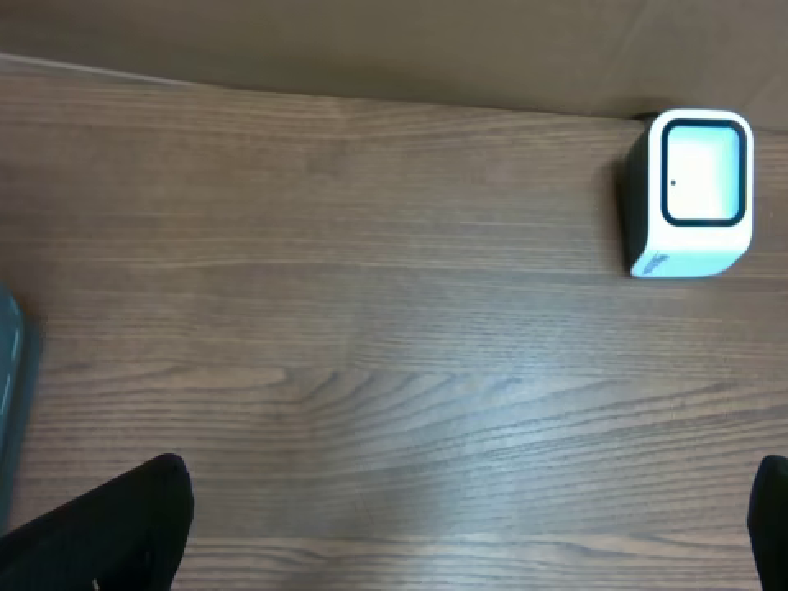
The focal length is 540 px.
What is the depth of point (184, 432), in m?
0.398
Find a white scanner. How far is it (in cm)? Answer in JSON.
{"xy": [687, 199], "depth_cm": 41.9}
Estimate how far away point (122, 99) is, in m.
0.470
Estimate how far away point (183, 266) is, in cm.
43.3
